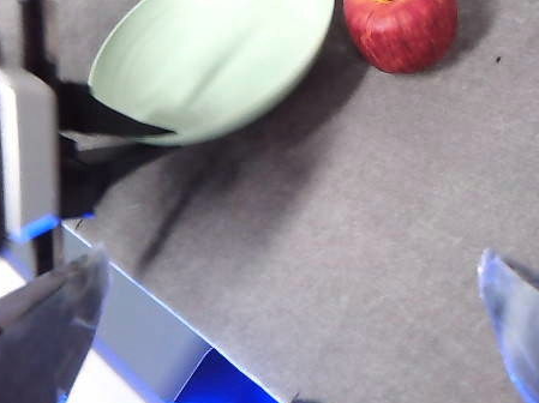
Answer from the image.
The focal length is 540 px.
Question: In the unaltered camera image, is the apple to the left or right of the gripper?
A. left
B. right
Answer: B. right

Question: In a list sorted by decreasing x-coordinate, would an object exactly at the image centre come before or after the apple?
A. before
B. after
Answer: B. after

